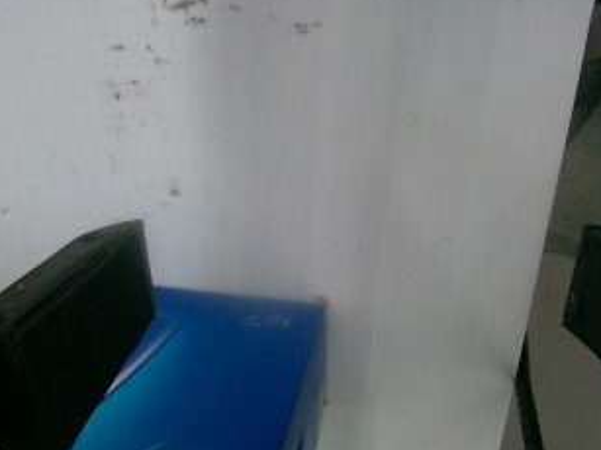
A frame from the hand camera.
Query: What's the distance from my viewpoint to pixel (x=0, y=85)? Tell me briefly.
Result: I'd say 12.3 inches.
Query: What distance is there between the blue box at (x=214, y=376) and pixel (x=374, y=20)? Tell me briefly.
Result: Roughly 8.9 inches.
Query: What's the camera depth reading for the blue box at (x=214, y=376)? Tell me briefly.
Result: Somewhere near 9.6 inches.
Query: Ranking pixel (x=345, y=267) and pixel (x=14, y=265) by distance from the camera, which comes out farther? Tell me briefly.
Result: Pixel (x=14, y=265), by depth.
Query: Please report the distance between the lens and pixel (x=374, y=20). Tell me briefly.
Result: Its depth is about 9.7 inches.
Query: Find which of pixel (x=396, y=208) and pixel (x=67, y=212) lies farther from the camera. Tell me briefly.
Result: I think pixel (x=67, y=212).
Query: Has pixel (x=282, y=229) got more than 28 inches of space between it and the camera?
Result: no
